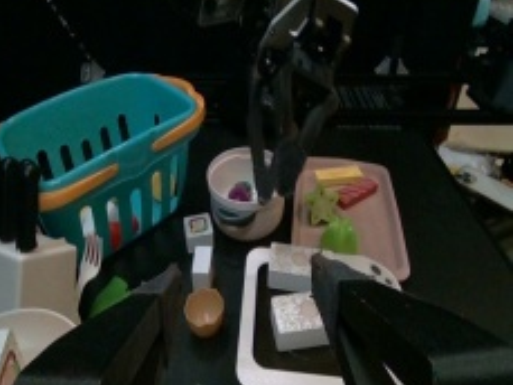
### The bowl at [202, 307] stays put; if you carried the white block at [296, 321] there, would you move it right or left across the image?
left

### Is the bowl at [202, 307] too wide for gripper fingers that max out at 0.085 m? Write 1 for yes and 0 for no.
0

